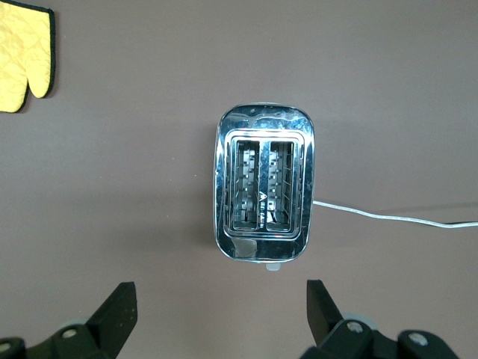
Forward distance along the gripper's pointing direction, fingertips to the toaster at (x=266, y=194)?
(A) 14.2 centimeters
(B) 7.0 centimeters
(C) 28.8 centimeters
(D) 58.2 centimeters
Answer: C
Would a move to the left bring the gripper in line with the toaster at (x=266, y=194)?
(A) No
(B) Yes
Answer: A
